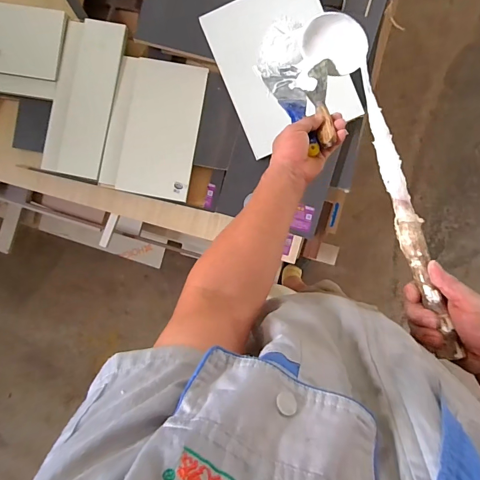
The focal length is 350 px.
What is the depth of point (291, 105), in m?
0.59
